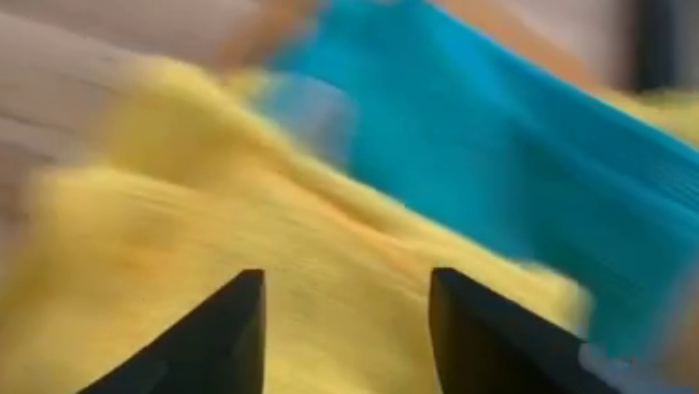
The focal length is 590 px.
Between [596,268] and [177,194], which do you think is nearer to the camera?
[177,194]

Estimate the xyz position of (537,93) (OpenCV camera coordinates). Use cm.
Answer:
(6.5, -3.6, 21.0)

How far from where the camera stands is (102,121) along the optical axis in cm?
24.2

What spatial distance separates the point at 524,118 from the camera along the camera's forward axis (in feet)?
0.69

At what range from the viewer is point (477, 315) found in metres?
0.09

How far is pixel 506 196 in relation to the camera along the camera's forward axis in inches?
8.08

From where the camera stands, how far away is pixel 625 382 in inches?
2.67

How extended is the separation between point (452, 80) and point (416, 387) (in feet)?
0.34

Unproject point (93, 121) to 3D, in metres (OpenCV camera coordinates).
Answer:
(-0.110, -0.032, 0.241)

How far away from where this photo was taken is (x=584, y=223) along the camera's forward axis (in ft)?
0.66

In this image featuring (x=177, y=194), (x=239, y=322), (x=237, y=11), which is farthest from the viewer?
(x=237, y=11)

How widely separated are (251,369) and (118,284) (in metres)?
0.09

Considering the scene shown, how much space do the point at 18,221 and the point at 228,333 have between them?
187 millimetres

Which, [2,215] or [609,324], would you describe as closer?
[609,324]

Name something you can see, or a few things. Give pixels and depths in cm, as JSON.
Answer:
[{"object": "yellow towel", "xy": [237, 230], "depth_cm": 16.4}, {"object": "teal towel", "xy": [488, 138], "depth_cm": 20.8}]

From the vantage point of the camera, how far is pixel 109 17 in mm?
256

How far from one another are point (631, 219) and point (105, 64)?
21.6cm

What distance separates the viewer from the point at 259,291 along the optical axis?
92 millimetres
